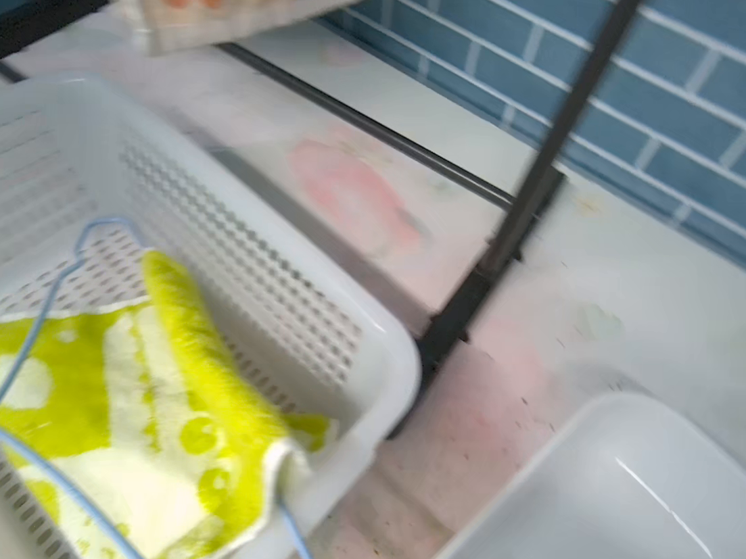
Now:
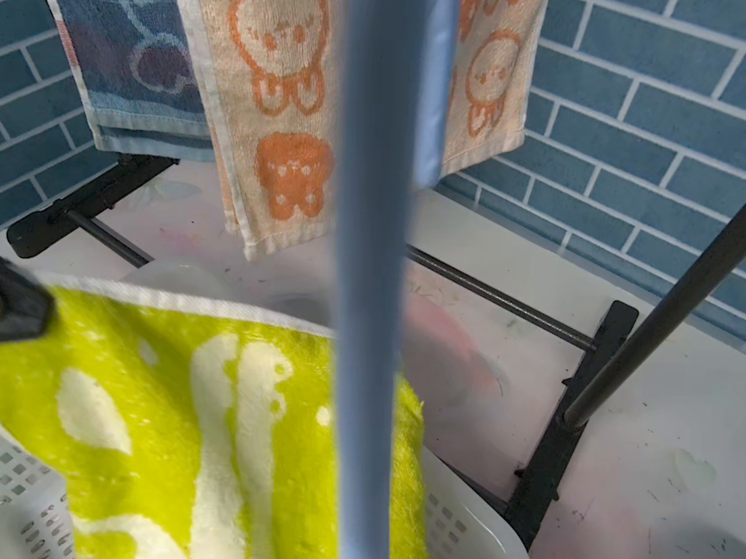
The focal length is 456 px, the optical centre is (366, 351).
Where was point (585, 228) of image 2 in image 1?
[527, 101]
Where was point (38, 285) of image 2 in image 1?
moved
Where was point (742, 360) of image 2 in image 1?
[666, 233]
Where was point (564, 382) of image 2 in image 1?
[487, 241]
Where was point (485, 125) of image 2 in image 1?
out of view
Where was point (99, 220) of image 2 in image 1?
[8, 61]
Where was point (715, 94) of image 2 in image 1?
out of view
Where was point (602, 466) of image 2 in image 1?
[515, 316]
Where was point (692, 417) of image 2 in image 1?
[607, 277]
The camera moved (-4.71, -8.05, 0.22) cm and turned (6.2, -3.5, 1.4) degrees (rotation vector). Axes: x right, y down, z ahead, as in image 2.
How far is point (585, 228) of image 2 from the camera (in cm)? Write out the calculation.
Same point in image 1: (527, 101)
Lens distortion: small, but non-square pixels can throw off triangulation
Estimated depth ≈ 52.8 cm
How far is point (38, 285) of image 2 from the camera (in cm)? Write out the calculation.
Same point in image 1: it moved, so can't triangulate
Estimated depth ≈ 17.1 cm
